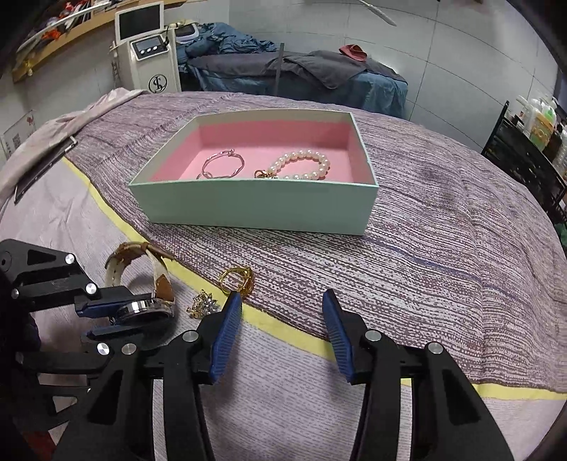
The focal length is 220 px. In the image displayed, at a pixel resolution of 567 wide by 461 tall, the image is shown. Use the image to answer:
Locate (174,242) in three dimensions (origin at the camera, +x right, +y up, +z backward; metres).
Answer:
(-0.093, -0.003, -0.170)

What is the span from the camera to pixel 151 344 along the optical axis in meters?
0.107

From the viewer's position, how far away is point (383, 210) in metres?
0.181

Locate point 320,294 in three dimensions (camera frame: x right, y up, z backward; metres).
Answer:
(0.024, -0.036, -0.137)

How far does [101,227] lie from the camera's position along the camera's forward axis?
0.582ft

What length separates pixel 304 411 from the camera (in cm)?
8.9

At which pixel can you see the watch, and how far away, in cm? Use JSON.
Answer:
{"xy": [156, 275], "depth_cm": 11.3}

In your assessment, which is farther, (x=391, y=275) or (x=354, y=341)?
(x=391, y=275)

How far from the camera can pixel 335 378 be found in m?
0.100

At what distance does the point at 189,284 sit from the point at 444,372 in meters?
0.156

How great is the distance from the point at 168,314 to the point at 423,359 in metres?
0.132

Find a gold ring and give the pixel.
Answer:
[237,280]

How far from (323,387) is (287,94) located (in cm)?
92.6

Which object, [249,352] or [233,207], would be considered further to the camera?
[233,207]

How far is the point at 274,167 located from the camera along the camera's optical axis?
217mm

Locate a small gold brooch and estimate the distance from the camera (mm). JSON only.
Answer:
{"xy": [204, 303], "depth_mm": 133}

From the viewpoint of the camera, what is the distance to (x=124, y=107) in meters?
0.416

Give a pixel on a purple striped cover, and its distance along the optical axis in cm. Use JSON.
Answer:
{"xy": [425, 255], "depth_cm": 14.9}

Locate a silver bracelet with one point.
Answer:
[222, 165]

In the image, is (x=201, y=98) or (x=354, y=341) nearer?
(x=354, y=341)

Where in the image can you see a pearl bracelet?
(301, 165)

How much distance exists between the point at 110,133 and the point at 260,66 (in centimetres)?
79.0

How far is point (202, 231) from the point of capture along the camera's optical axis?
176mm
